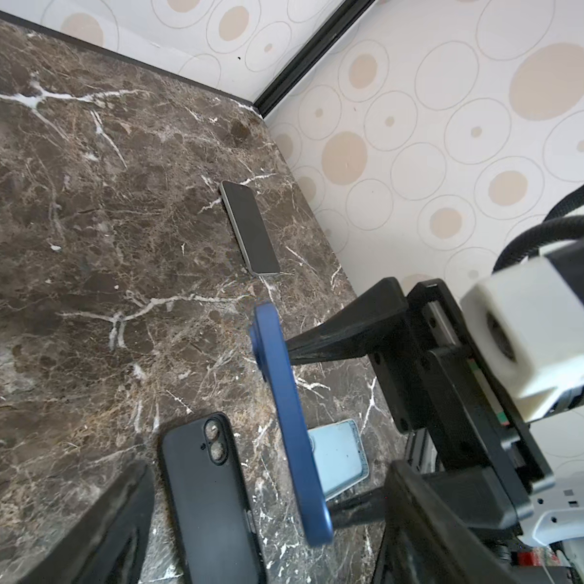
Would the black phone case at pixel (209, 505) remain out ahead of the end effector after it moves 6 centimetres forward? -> yes
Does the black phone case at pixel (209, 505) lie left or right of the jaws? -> left
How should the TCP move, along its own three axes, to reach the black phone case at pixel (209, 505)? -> 4.8 centimetres left, 19.4 centimetres down, 11.5 centimetres forward
